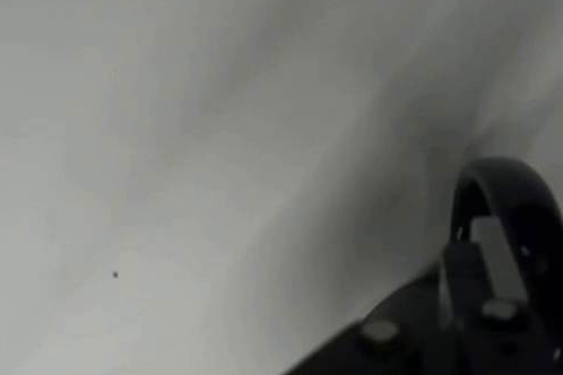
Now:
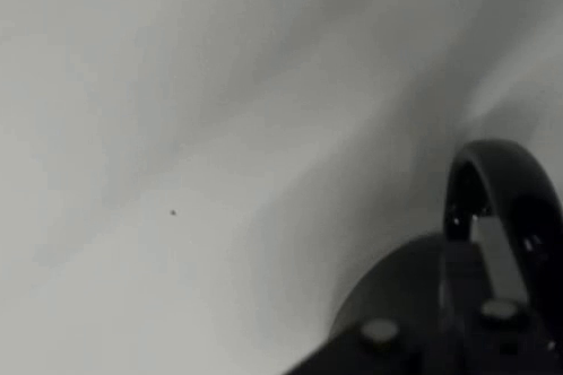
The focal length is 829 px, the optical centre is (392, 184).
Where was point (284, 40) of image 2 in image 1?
hidden
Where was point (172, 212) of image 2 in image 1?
out of view
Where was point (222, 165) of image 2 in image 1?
out of view
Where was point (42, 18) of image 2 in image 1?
[150, 351]
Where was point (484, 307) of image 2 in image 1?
on the gripper
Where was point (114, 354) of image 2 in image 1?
out of view
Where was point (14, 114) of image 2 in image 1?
out of view
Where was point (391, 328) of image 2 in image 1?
on the gripper
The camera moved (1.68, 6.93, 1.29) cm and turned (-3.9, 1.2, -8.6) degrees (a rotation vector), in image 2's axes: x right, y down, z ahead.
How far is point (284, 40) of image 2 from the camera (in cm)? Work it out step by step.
In image 1: hidden, so can't triangulate
Depth ~ 24.2 cm
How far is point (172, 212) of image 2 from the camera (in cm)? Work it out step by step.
In image 1: out of view, so can't triangulate
Depth ~ 25.4 cm
